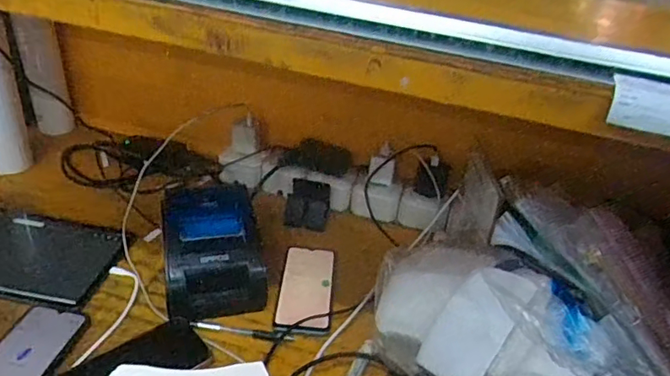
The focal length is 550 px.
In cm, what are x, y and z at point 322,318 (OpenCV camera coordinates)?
(-1.6, 16.8, 70.5)

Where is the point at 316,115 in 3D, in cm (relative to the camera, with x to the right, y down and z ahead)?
(-3.2, -12.1, 91.5)

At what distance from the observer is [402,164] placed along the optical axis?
2.906 ft

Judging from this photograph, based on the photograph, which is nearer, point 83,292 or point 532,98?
point 532,98

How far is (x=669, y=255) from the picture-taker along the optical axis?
565 mm

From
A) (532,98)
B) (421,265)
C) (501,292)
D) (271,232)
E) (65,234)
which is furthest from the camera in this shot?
(271,232)

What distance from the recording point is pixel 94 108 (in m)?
1.02

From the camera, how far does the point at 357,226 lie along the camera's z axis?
900mm

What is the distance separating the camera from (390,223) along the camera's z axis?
2.876ft

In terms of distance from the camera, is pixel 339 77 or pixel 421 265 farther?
pixel 421 265

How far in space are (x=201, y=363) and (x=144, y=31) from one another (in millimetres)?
378

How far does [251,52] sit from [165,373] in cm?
35.5

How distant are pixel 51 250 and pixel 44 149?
0.944 feet

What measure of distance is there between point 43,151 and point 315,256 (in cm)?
54.6

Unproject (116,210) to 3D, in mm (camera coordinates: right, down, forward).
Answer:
(-335, 34, 836)

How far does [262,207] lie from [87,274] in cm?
28.0

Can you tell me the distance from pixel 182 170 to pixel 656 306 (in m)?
0.74

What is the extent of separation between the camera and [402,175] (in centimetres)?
88.8

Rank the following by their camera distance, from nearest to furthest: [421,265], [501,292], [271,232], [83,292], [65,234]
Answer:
[501,292], [421,265], [83,292], [65,234], [271,232]

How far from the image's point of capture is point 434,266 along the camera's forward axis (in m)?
0.58

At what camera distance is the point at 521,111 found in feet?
1.46

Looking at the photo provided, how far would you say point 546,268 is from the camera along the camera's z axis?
0.59 m

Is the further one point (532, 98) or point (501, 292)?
point (501, 292)
